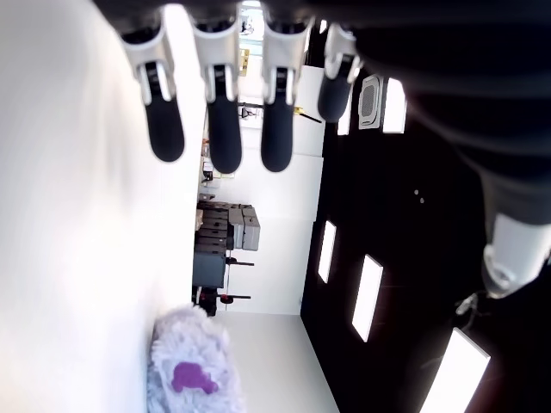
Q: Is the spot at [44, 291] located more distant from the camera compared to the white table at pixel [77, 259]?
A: No.
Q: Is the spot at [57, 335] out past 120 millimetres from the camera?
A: No.
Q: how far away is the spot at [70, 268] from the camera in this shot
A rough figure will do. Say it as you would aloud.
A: Ninety millimetres.
